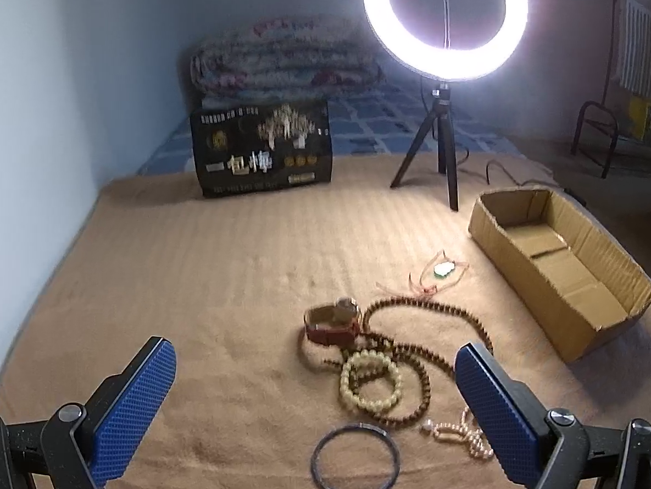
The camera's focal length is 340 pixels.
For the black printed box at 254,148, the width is 145 millimeters.
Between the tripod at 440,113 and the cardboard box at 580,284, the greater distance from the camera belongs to the tripod.
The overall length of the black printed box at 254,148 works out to 233 millimeters.
